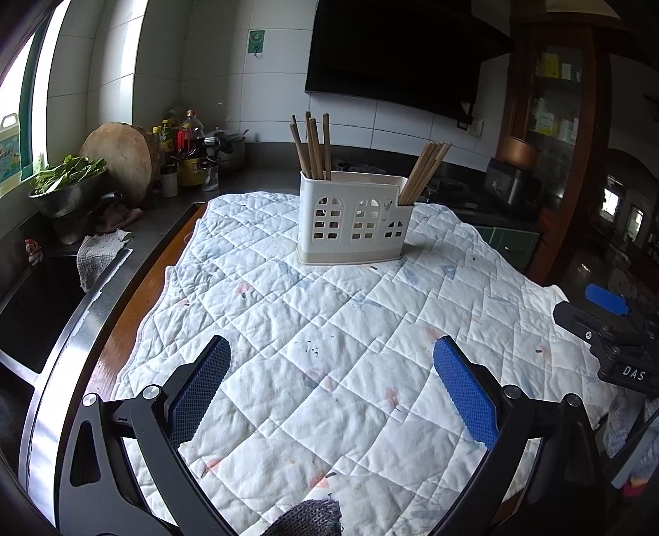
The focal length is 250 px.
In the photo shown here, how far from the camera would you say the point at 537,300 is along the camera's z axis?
376 mm

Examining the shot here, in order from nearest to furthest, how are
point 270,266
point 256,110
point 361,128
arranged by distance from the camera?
point 270,266 → point 256,110 → point 361,128

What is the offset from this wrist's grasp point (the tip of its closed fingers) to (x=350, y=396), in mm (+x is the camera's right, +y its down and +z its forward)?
(18, 95, 100)

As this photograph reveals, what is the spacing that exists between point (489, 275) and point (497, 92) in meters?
1.40

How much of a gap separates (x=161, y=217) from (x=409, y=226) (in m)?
0.67

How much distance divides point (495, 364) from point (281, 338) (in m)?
0.28

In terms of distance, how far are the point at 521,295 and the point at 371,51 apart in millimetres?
1126

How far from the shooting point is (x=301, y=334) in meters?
0.29

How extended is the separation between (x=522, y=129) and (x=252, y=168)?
155.0 centimetres

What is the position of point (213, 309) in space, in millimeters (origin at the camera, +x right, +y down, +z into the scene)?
(-159, 57, 309)

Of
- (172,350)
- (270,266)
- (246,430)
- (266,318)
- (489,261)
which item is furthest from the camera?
(489,261)

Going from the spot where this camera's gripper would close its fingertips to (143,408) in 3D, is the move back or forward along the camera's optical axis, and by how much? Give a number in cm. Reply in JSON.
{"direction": "back", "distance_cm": 7.9}

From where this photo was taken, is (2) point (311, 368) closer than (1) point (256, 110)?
Yes

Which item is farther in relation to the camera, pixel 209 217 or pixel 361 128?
pixel 361 128

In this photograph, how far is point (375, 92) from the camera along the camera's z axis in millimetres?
969

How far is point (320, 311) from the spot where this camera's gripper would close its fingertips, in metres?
0.20

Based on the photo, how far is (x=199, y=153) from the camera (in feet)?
2.43

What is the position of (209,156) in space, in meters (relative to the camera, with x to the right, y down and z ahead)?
(-0.415, -0.372, 0.733)

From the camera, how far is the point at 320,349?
27.6 cm

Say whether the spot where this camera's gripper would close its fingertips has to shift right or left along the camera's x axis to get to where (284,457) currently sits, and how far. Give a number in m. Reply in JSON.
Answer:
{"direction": "left", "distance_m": 0.040}

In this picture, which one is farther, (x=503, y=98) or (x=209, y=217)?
(x=503, y=98)

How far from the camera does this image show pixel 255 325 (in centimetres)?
29.6

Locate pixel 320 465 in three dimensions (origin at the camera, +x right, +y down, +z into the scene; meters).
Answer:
(-0.010, 0.167, 0.166)

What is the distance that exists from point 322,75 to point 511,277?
106.3 centimetres

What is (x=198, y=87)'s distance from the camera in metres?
0.86

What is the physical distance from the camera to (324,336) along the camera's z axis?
0.29 meters

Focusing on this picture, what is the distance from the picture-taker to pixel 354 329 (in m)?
0.31
